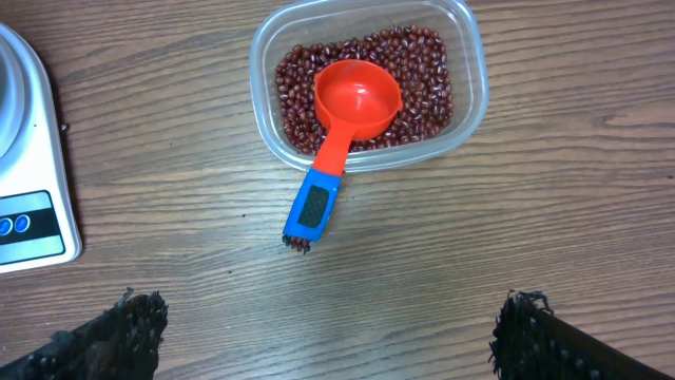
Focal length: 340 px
Prompt: Determine if the end effector, advanced 100 millimetres along its pointing direction, would still be short of the scoop located at (357,91). (yes/no)
Response: yes

Prompt: Determine if the end effector, advanced 250 millimetres along its pointing direction, would still be short of the scale located at (40,242). (yes/no)
Response: no

Prompt: What's the horizontal offset of the scale located at (40,242) from the tool tip in this view?
Response: 248 millimetres left

